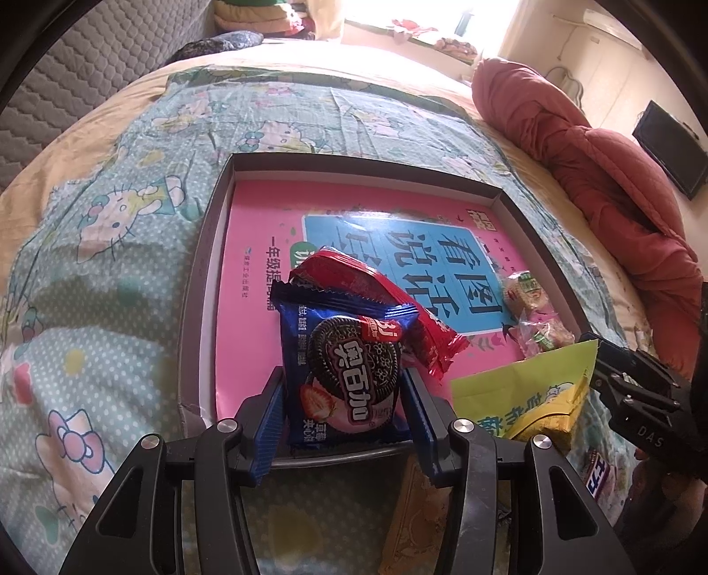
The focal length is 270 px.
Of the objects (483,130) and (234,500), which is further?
(483,130)

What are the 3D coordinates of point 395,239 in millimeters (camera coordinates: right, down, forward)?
(38, -51, 212)

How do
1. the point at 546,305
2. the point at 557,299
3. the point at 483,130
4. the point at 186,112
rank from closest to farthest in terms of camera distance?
the point at 546,305, the point at 557,299, the point at 186,112, the point at 483,130

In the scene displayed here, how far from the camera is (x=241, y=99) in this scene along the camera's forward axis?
1.047ft

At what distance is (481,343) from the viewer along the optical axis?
175mm

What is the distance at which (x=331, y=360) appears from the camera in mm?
102

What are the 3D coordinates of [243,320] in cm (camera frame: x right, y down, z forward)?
(-5.9, 0.9, 14.5)

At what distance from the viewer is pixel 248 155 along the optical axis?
0.644 ft

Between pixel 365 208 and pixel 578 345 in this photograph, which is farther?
pixel 365 208

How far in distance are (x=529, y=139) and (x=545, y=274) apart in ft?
1.941

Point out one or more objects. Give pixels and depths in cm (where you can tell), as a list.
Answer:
- grey tray (199, 287): 13.0 cm
- red packet (398, 297)
- tan packet (412, 522): 9.1 cm
- clear-wrapped pastry (544, 336)
- blue cookie packet (349, 375): 10.1 cm

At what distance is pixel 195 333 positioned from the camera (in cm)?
11.7

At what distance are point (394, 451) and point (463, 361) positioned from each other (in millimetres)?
86

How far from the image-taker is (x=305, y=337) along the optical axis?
10.4 centimetres

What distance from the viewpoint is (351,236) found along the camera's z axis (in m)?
0.203

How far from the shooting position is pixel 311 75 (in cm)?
40.7

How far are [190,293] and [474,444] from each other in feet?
0.440

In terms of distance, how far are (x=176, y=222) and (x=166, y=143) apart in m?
0.164
